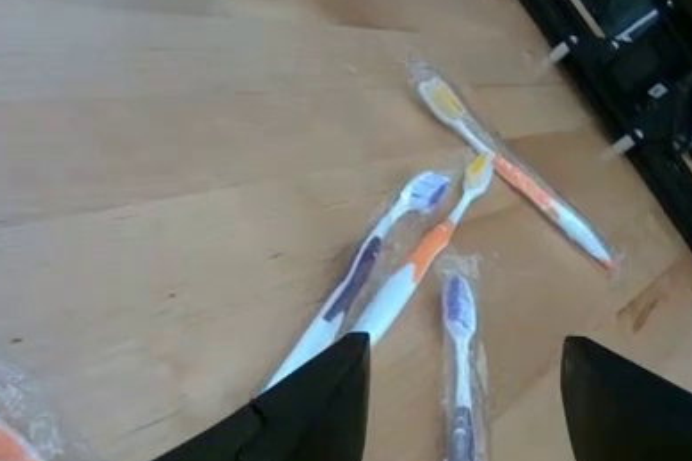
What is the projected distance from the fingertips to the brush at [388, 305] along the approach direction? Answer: 135 millimetres
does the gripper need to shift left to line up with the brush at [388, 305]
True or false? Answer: true
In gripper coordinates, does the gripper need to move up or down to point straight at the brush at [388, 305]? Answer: down
